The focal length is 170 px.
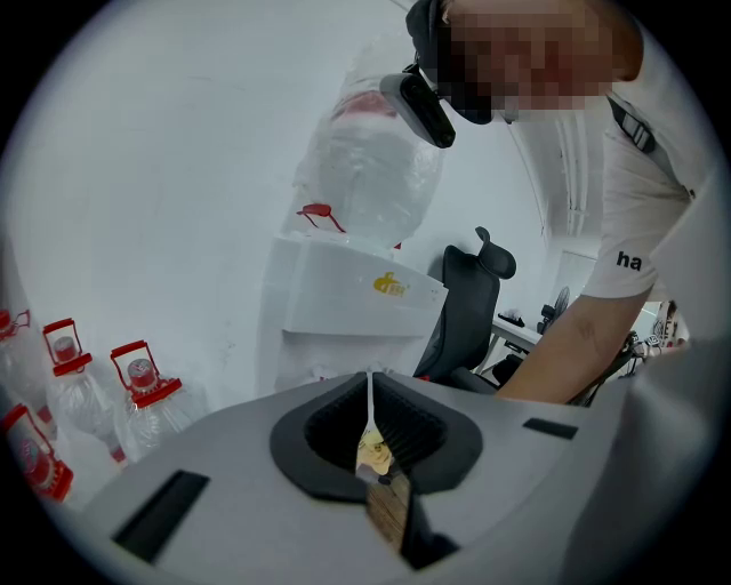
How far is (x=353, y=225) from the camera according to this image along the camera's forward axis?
25.4 centimetres

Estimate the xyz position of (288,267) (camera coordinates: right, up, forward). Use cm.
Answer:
(-7.4, 2.1, 15.5)

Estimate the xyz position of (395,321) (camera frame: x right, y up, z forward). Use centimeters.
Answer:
(4.3, -4.5, 24.4)

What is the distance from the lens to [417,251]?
59.0cm

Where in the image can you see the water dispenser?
(343,296)

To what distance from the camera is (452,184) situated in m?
0.585

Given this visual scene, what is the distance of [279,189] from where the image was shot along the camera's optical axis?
335 millimetres

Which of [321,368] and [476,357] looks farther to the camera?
[476,357]

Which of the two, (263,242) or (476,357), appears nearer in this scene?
(263,242)

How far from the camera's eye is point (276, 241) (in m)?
0.145

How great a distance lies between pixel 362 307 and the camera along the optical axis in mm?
208

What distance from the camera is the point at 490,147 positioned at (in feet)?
2.121

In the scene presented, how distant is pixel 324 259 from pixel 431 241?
545mm

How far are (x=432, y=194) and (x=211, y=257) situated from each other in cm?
47.0

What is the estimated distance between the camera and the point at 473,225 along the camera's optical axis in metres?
0.718

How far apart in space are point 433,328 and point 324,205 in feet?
0.915

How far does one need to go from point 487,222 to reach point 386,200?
0.855 m

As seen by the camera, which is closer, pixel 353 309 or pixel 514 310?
pixel 353 309
